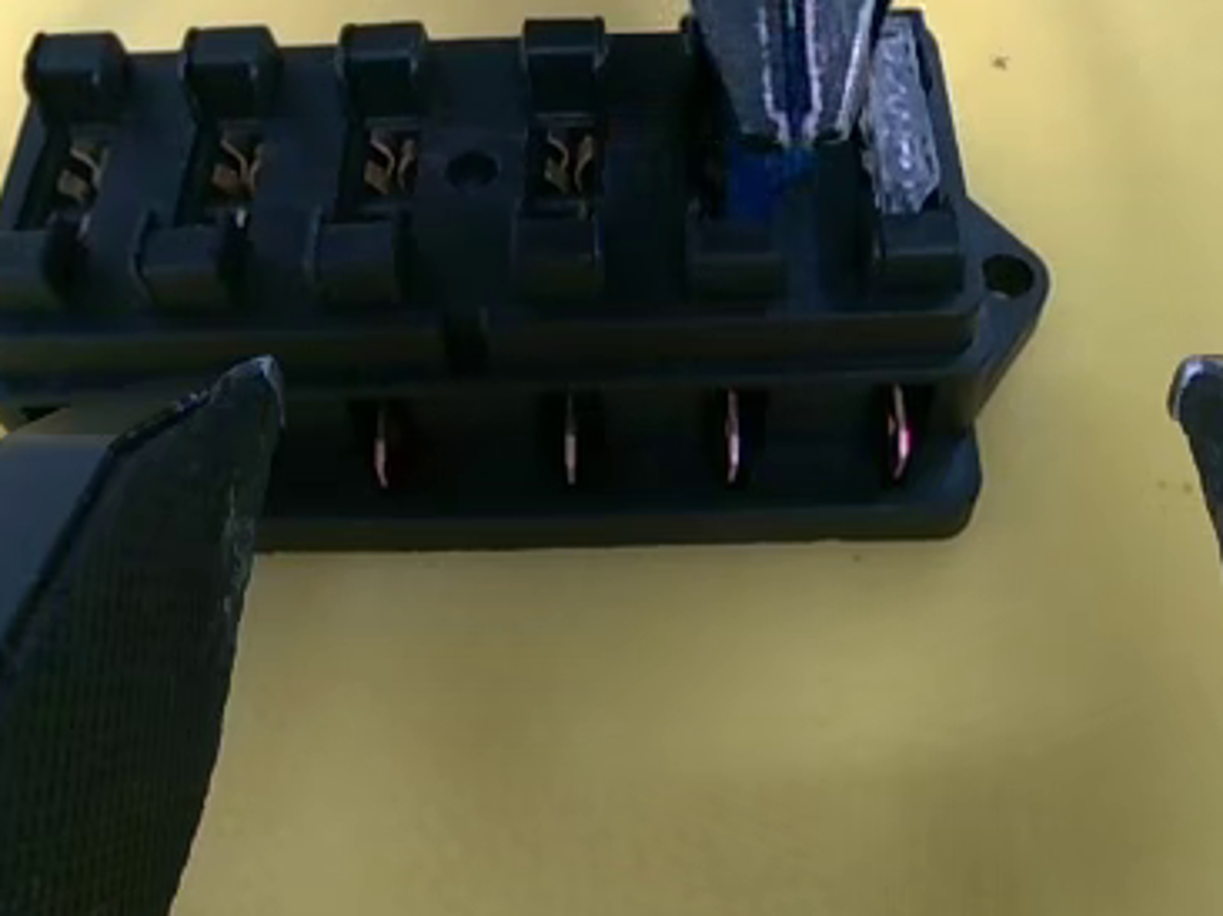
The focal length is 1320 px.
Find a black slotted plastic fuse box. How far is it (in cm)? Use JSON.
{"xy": [526, 302], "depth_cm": 10.5}
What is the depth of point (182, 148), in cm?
11.6
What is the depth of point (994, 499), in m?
0.12
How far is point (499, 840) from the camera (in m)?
0.11
